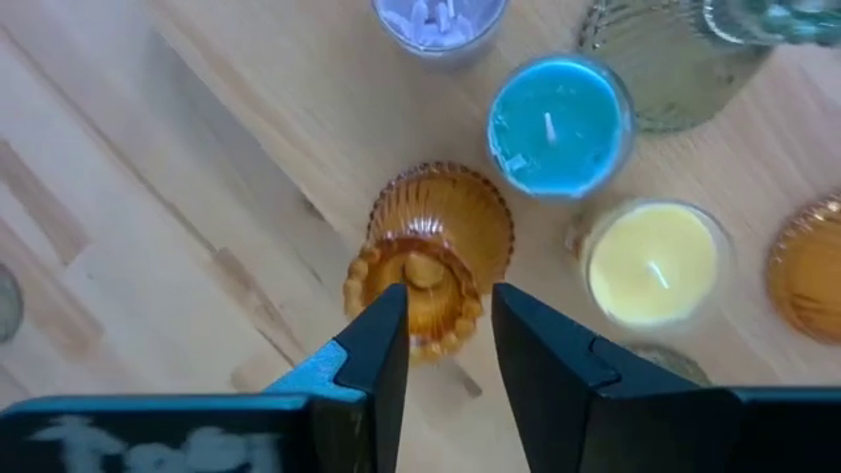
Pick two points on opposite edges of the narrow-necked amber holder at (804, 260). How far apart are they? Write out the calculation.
Real size ≈ 5.4 cm
Opposite edges: (803, 208), (803, 331)
Apparent size = 331 - 208 = 123 px
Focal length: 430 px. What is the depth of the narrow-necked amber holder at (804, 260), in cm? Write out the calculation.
Depth = focal length × real size / apparent size = 430 × 5.4 / 123 = 18.9 cm
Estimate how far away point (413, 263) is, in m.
0.12
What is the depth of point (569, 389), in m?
0.07
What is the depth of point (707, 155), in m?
0.18
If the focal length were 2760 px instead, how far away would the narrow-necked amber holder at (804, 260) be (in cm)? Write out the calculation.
Depth = focal length × real size / apparent size = 2760 × 5.4 / 123 = 121.2 cm
